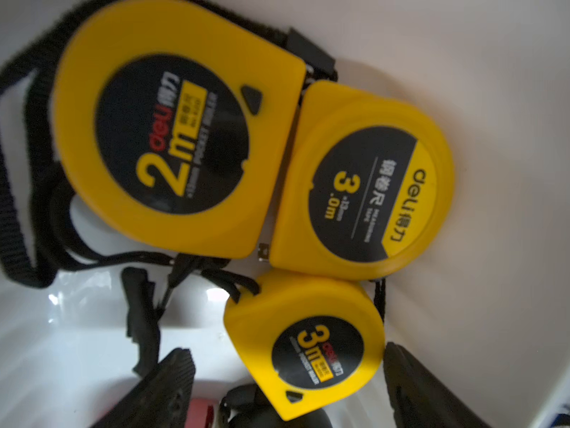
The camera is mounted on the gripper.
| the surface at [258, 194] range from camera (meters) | 0.067 |
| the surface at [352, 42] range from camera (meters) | 0.082 |
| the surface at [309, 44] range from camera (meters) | 0.071 |
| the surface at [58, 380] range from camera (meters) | 0.102 |
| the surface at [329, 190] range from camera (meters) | 0.069 |
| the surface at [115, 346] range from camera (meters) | 0.103 |
